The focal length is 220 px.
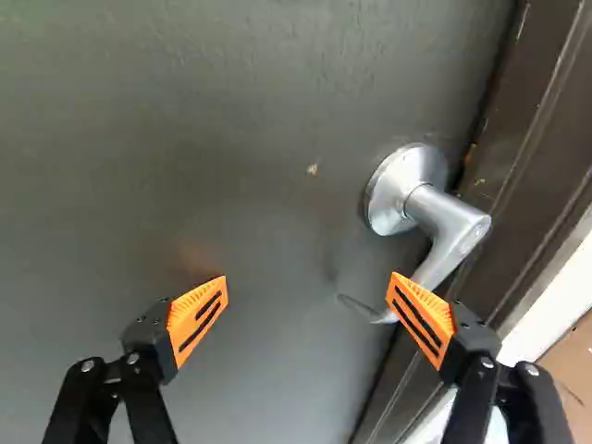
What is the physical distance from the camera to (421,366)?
0.328m

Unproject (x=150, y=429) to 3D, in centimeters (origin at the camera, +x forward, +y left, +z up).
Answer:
(7.6, 5.5, -7.1)

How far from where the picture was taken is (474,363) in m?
0.101

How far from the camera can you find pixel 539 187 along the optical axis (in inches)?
6.52

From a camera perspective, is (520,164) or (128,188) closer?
(128,188)

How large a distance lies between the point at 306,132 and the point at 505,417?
18.3cm

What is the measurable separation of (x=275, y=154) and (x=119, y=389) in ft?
0.487

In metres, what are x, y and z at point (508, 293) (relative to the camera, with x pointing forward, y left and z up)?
(0.202, -0.191, -0.058)

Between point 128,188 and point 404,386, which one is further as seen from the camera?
point 404,386

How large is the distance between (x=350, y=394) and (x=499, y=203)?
407mm

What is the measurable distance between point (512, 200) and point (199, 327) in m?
0.267

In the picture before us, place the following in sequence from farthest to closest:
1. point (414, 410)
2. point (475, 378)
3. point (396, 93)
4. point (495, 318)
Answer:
point (414, 410) > point (495, 318) > point (396, 93) > point (475, 378)

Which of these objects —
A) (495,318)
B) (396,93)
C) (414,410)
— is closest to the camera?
(396,93)

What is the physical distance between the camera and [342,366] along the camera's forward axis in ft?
1.098

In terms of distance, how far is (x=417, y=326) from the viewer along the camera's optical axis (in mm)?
143

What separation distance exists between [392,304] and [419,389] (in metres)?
0.275

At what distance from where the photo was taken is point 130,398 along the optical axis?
0.284ft

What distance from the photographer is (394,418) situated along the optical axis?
42.2 cm

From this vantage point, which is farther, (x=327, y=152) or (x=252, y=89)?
(x=327, y=152)

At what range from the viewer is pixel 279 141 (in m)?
0.139

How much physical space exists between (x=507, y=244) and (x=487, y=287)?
0.050m

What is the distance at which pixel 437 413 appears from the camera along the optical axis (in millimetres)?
330

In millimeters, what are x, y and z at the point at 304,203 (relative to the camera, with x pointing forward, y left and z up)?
(168, 0, 22)
